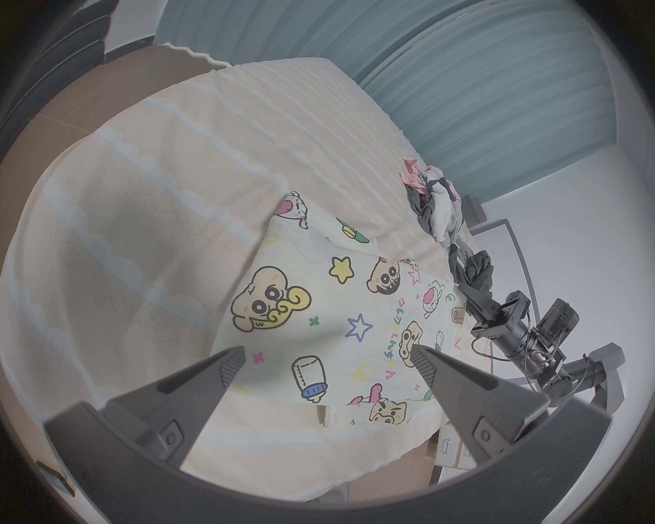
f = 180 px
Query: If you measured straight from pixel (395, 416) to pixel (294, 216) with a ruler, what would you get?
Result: around 24.8 centimetres
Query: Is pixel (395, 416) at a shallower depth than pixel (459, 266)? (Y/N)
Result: Y
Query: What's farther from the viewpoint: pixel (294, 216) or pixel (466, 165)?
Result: pixel (466, 165)
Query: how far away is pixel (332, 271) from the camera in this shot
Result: around 13.3 centimetres
